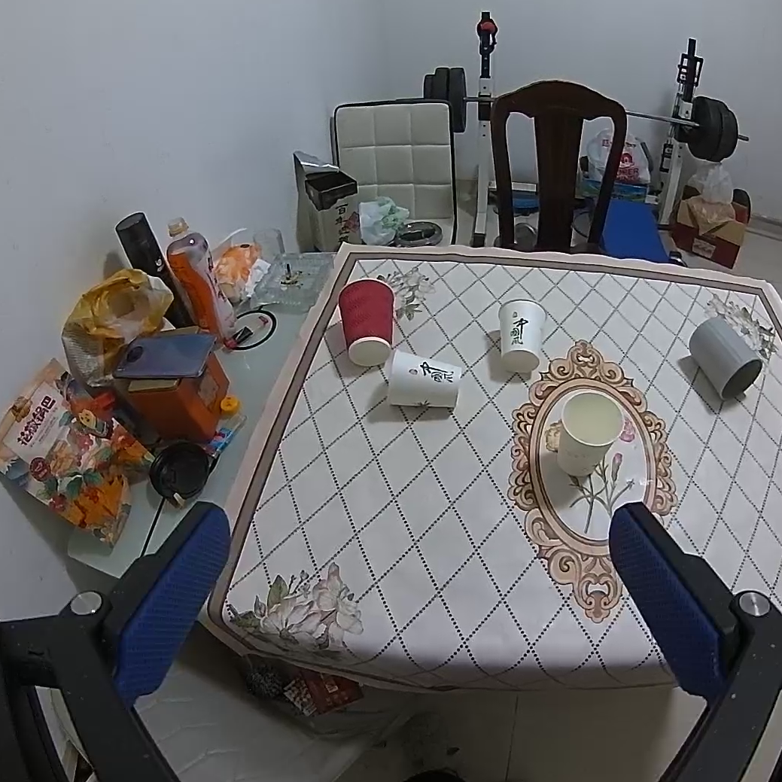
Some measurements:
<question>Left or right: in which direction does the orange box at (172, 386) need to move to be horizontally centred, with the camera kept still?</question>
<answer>Right</answer>
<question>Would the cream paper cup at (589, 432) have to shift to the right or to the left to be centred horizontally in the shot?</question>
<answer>Left</answer>
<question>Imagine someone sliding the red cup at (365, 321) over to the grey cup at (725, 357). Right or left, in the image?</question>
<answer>Right</answer>
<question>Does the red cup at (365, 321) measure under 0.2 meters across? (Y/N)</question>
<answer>Y</answer>
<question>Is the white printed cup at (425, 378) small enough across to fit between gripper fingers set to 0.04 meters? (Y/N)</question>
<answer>N</answer>
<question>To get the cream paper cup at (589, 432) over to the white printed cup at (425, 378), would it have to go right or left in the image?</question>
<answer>Left</answer>
